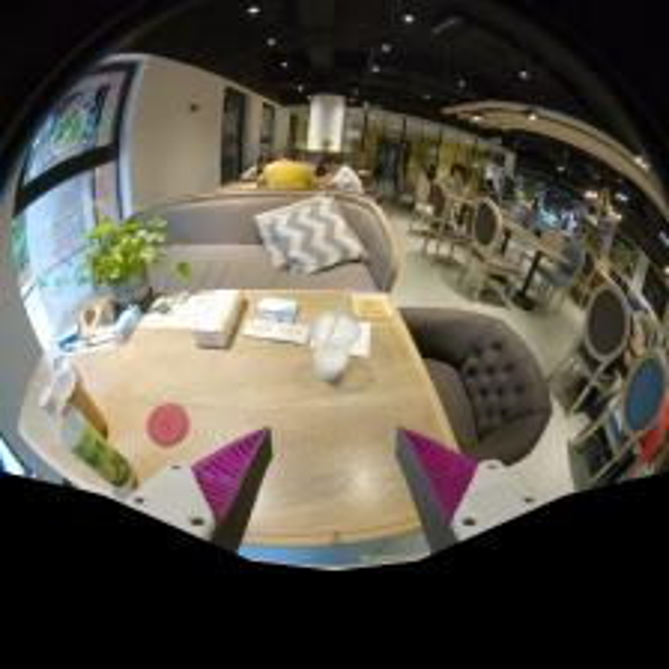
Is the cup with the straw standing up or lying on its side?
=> Standing upright
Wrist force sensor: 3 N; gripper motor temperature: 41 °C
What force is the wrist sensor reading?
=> The wrist force sensor reads 3 N.
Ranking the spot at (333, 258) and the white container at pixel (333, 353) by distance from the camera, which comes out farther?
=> the spot at (333, 258)
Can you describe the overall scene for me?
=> This looks like a café or restaurant with a wooden table in front, holding a drink with a straw, some boxes and papers, and a potted plant nearby. A grey sofa with a zigzag-patterned cushion is behind the table, and a tufted armchair is to its right. Farther back there are more tables and chairs, with a few people seated.
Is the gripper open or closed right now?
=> The gripper is open.
